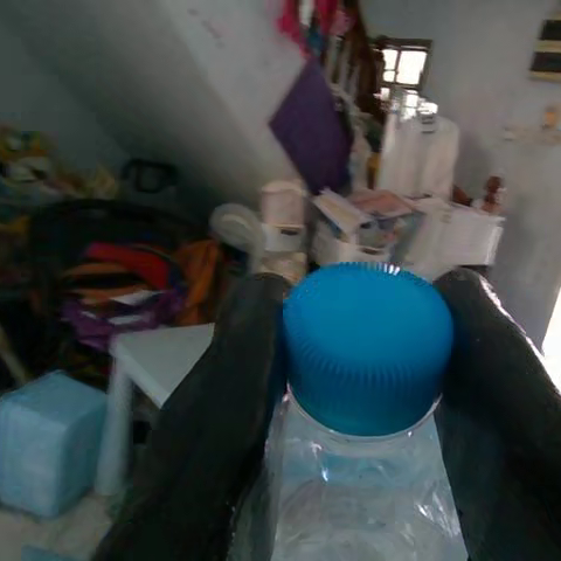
1. if the fingers only open to 12 mm, is the blue cap at [368, 326] too wide for them? Write 1 for yes and 0 for no.
1
2. Please say which way the blue cap at [368, 326] must be moved horizontally for it to be centred in this photo.
left
3. For the blue cap at [368, 326] to reach the bottle, which vertical direction in the image does it need to move?
down
